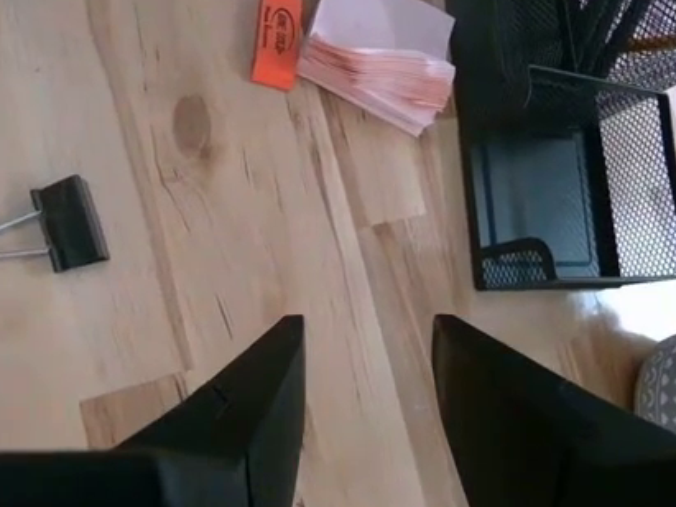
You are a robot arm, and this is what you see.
> Length of the straight line joining the small orange slip at pixel 277,37 and the black binder clip at pixel 73,223? Tell me briefly.
The distance is about 12.4 cm.
> distance from camera to the small orange slip at pixel 277,37? Tell me briefly.
Its depth is about 24.5 cm.
> What is the direct line distance between the surface at 111,320 and the surface at 189,99? Tell me briefly.
Straight line: 9.7 cm.
> Need depth of the black binder clip at pixel 73,223 from the camera. Tell me briefly.
The camera is 19.5 cm from the black binder clip at pixel 73,223.
> From the camera's point of view, which is nearer: the surface at 189,99 or the surface at 23,428? Tell me briefly.
The surface at 23,428 is closest.
> Order the surface at 494,456 and the surface at 41,501 by distance to the camera: which is closest? Tell me briefly.
The surface at 41,501 is in front.
